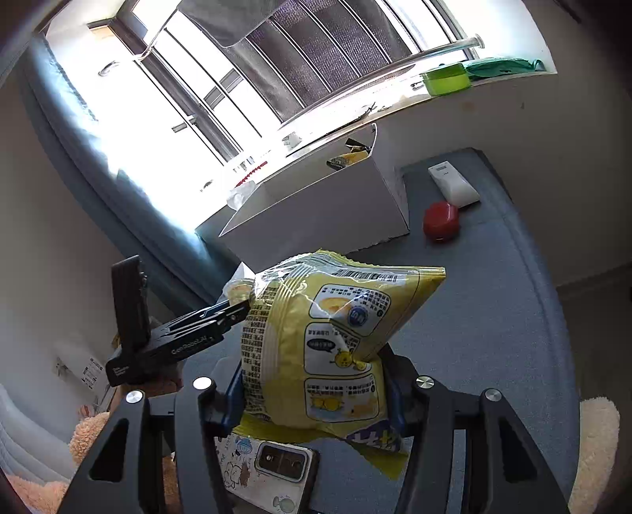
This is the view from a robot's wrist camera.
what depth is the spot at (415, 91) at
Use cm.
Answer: Approximately 45.8cm.
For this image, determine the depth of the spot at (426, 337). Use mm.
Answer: Around 198mm.
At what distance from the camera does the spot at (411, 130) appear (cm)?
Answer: The depth is 39.6cm.
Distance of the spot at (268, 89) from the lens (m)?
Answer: About 0.765m.
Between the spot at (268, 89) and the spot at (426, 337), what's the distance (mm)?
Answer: They're about 1020mm apart.
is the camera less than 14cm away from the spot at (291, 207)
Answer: nope
